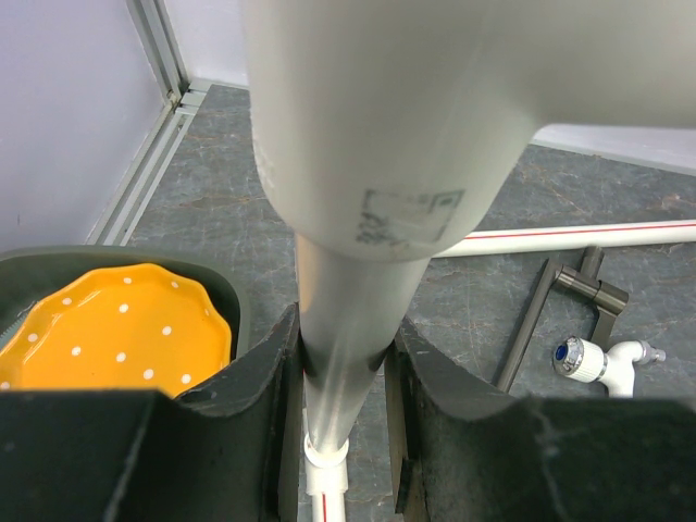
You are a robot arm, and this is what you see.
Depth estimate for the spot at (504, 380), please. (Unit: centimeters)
Its depth is about 38 centimeters.
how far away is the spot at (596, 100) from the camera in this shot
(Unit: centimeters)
Somewhere near 5 centimeters.
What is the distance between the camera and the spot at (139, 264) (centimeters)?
Around 38 centimeters.
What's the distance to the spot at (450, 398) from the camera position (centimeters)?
Looks like 7 centimeters.
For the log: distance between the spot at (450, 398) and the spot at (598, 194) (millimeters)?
Around 538 millimeters, point to point.
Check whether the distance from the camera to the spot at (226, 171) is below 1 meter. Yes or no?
Yes
